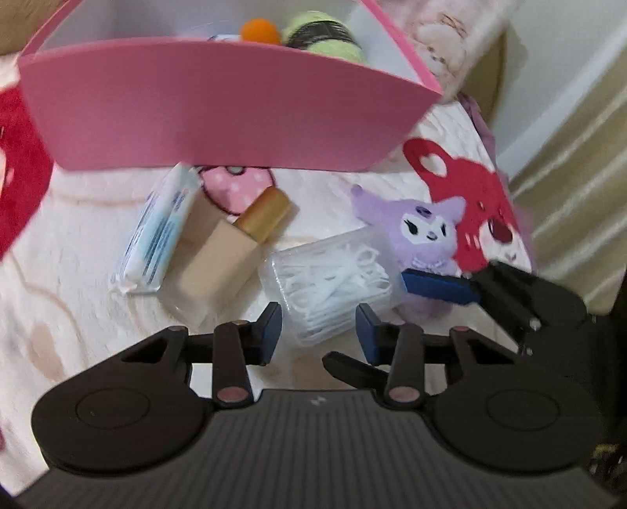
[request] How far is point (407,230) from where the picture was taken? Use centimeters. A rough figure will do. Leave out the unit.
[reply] 22
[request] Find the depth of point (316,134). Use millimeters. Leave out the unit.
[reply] 214
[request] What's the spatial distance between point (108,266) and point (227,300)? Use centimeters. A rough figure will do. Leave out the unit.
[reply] 9
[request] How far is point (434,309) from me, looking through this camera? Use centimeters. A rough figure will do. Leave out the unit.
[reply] 24
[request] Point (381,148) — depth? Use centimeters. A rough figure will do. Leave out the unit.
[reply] 24
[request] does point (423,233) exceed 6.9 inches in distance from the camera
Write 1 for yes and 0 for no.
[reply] 1
